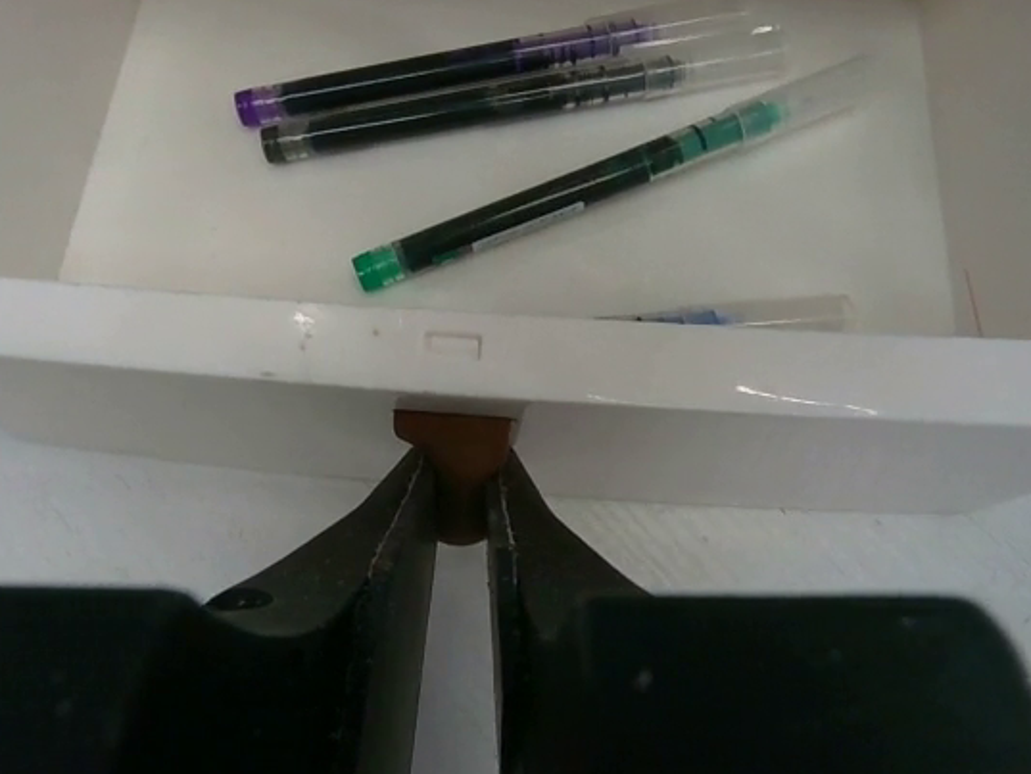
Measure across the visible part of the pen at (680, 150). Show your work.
Actual span ≈ 15.1 cm
Endpoints: (359, 278), (863, 78)
Span in pixels = sqrt((863 - 359)^2 + (278 - 78)^2) = 542 px
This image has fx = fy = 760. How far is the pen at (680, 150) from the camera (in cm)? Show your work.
Distance = focal length * actual span / span in pixels = 760 * 15.1 / 542 = 21.2 cm
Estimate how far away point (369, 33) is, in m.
0.221
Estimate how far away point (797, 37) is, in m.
0.214
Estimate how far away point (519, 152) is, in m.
0.208
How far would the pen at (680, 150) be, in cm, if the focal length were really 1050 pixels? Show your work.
Distance = focal length * actual span / span in pixels = 1050 * 15.1 / 542 = 29.3 cm
